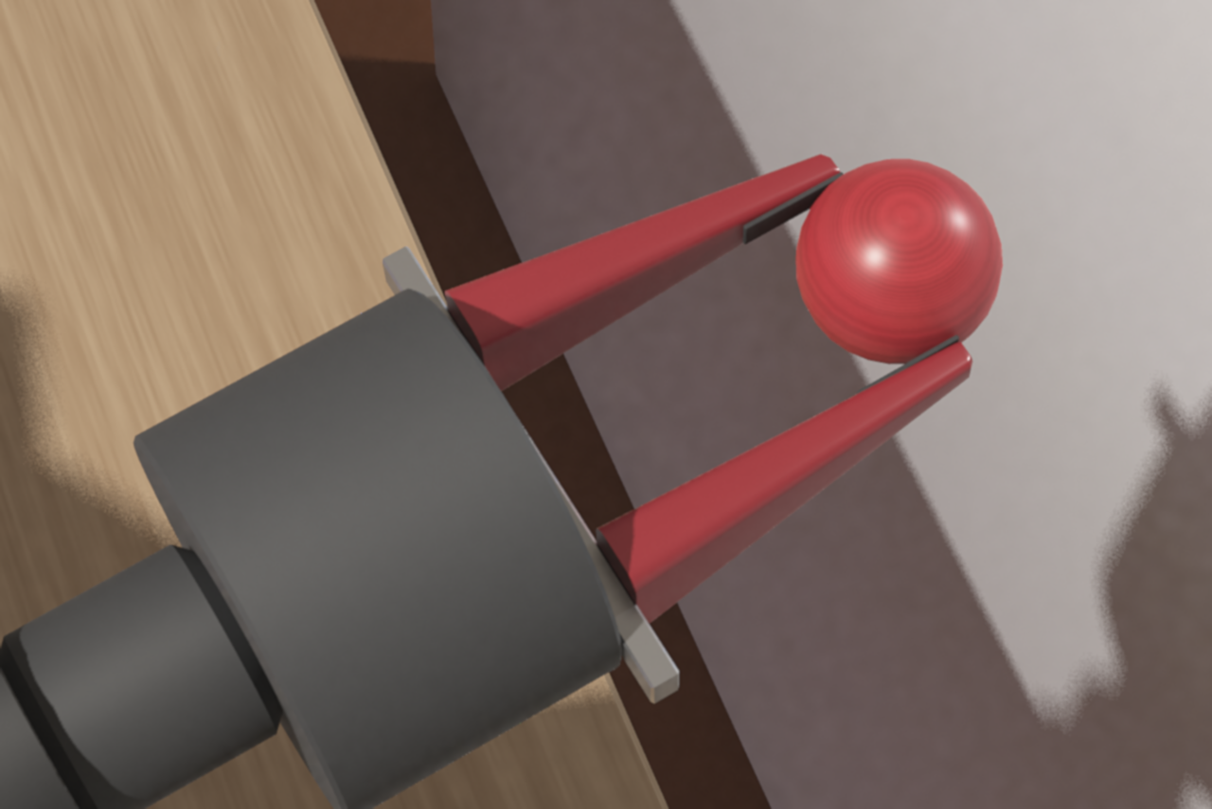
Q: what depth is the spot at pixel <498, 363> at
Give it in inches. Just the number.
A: 22.8
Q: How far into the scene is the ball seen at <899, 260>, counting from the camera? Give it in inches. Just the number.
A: 22.4
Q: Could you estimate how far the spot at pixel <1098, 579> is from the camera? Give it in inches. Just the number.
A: 43.1
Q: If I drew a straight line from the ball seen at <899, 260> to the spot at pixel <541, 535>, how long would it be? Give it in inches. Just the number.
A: 3.6
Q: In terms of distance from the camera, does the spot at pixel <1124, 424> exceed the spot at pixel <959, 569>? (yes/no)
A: no
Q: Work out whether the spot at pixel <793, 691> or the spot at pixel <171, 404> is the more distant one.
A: spot at pixel <793, 691>
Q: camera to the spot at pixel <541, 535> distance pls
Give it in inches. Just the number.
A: 21.0
